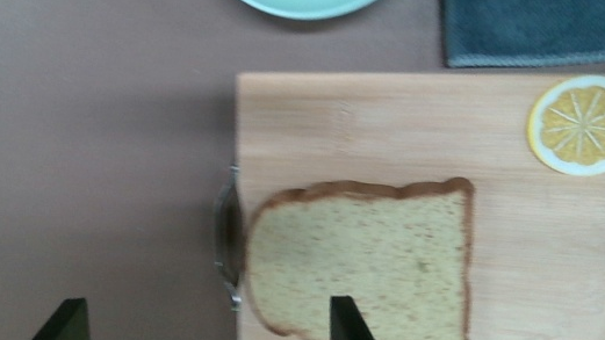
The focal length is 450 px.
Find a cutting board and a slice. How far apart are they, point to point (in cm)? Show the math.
Cutting board: at (384, 129), depth ≈ 28.4 cm
Slice: at (388, 246), depth ≈ 28.2 cm
Offset across the image ≈ 7.4 cm
Depth offset = 28.4 − 28.2 = 0.2 cm
Total distance = √(offset across the image² + depth offset²) = √(7.4² + 0.2²) = 7.4 cm
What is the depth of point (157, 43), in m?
0.314
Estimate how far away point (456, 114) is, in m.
0.272
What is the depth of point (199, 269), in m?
0.344
